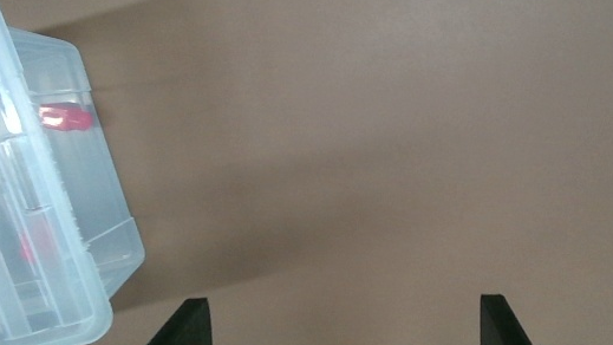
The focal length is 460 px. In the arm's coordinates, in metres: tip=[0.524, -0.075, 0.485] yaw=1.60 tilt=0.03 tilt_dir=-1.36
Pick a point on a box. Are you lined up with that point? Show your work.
Box: pixel (67, 236)
Where the gripper would land: (376, 138)
Error right in the picture ≈ -0.275 m
Error up in the picture ≈ -0.056 m
Picture right, in the arm's axes = (cos(yaw), sin(yaw)) = (cos(1.60), sin(1.60)) = (-0.029, 1.000)
Picture up, in the arm's axes = (-sin(yaw), cos(yaw)) = (-1.000, -0.029)
Move = error right * picture right + error up * picture up = -0.275 * (-0.029, 1.000) + (-0.056) * (-1.000, -0.029) = (0.064, -0.273) m
Goal = tip + move = (0.524, -0.075) + (0.064, -0.273) = (0.588, -0.348) m
Distance to move = sqrt(0.064^2 + (-0.273)^2) = 0.280 m
Lined up (within 0.02 m)? 0.280 >= 0.02, so no
